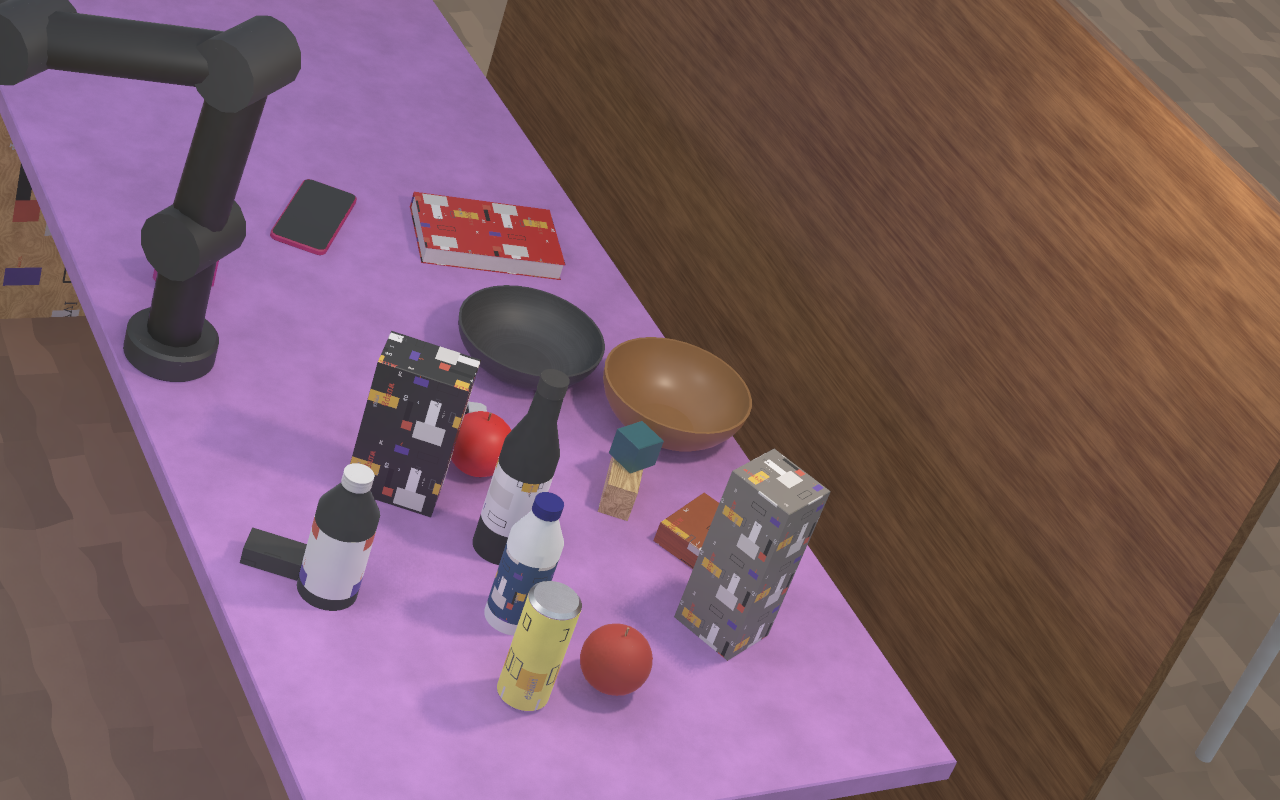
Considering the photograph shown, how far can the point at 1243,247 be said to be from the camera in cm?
226.0

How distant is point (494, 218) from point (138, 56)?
714 mm

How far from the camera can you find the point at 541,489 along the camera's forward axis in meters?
2.352

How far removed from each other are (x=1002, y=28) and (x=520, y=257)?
2.188ft

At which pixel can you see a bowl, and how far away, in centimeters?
[676,392], 272.6 centimeters

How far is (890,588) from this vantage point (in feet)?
9.210

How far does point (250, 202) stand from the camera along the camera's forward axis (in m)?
2.809

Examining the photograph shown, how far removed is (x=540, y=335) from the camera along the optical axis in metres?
2.743

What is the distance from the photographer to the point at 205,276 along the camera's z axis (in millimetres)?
2440

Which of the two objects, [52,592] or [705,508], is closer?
[705,508]

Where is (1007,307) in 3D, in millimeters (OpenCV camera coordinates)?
(417, -105, 2582)

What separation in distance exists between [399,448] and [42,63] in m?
0.530

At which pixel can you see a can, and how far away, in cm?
[539,646], 218.5 cm

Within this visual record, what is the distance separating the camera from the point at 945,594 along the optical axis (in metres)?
2.712

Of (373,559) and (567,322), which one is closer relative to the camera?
(373,559)

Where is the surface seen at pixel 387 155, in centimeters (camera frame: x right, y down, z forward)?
(-33.1, -32.1, 298.7)

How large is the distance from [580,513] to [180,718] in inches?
31.56

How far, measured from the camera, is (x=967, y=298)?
8.676 feet

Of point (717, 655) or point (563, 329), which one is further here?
point (563, 329)
